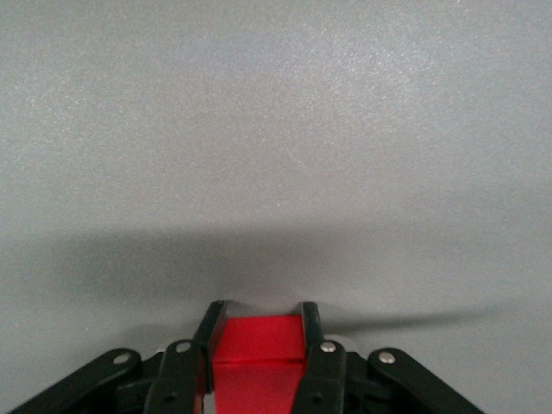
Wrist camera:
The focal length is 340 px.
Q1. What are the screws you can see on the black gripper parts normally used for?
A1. Screws are normally used to fasten parts together.

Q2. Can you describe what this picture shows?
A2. It shows a red block-like object between the black fingers of my gripper, in front of a plain grey surface with soft shadows on it.

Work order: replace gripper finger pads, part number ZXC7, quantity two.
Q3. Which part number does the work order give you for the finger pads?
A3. The part number for the finger pads is ZXC7.

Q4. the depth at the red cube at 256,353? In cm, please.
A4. Maybe 12.0 centimeters.

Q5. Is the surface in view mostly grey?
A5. Yes, the surface is mostly grey.

